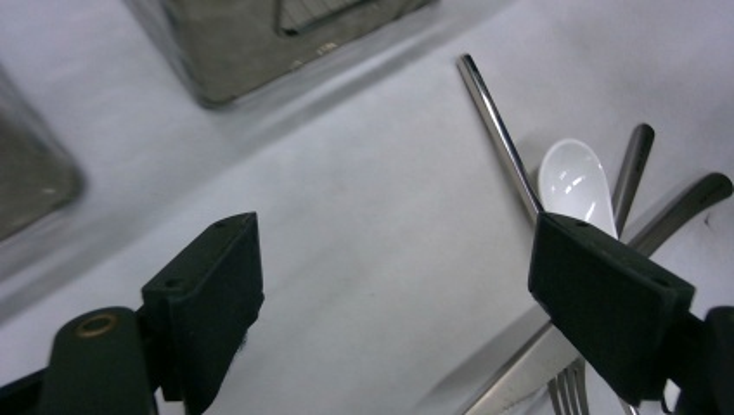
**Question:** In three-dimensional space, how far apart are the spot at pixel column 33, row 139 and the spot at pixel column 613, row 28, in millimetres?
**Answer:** 322 mm

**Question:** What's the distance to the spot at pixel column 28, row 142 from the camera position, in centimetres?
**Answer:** 13.4 cm

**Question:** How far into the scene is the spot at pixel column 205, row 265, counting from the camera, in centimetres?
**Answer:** 7.2 cm

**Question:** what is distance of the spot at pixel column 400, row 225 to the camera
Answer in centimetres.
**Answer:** 17.5 cm

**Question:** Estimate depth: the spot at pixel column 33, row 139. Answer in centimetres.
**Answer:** 13.9 cm

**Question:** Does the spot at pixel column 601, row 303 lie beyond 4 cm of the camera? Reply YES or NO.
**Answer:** YES

